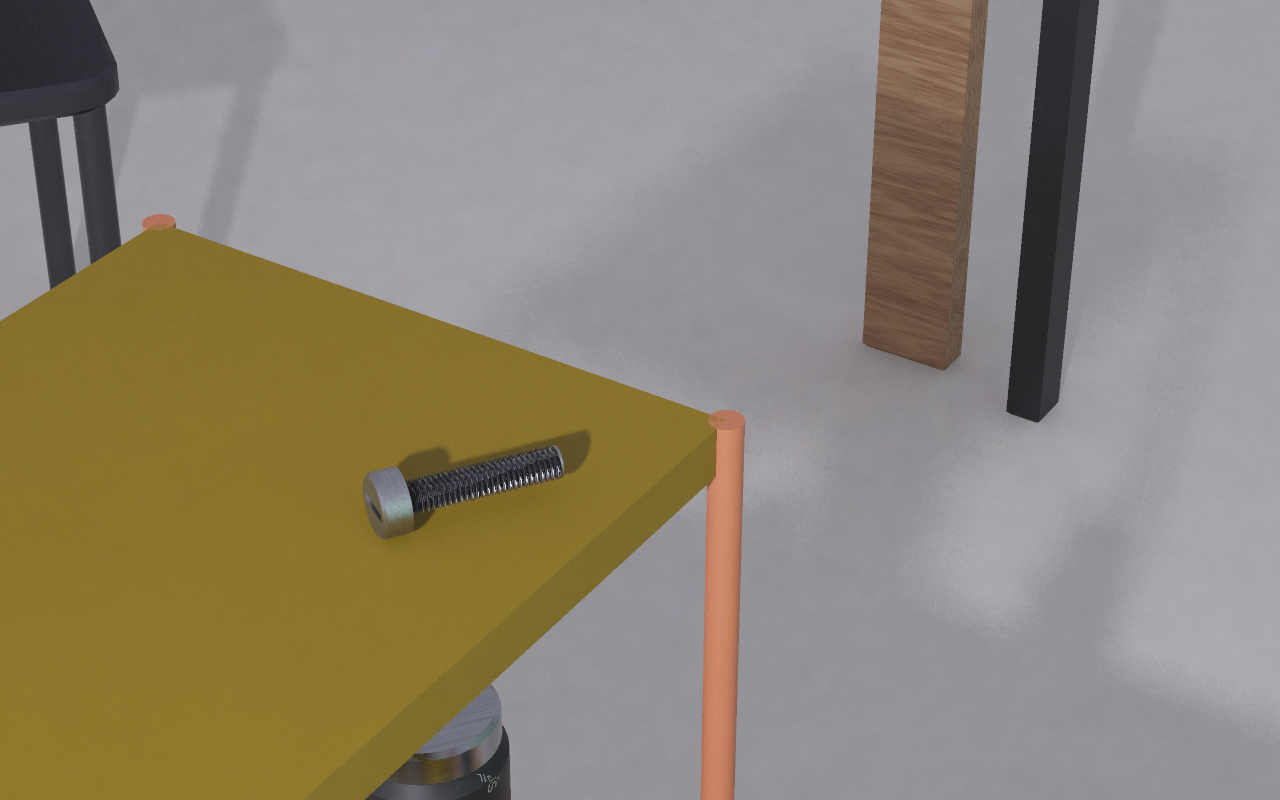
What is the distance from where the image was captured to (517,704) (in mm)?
2324

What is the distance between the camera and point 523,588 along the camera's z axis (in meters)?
0.742

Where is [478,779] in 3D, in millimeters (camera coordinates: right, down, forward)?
(-59, 138, 1011)

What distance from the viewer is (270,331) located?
851 mm

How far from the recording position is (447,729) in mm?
1007

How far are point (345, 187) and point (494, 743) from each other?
6.939 feet

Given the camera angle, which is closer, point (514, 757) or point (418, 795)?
point (418, 795)

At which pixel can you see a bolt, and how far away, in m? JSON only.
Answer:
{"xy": [451, 487], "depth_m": 0.761}

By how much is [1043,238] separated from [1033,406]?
18.4cm

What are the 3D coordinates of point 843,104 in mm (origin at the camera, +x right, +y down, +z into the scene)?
(239, -347, 3253)

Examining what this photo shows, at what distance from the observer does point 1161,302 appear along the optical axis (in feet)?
9.438

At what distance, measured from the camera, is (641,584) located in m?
2.465

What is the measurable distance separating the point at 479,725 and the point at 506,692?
1335mm

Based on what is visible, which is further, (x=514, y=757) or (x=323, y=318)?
(x=514, y=757)

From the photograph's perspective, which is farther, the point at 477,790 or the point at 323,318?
the point at 477,790

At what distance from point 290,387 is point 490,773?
0.793ft

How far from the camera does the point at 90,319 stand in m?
0.857

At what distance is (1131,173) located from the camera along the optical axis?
10.212 ft
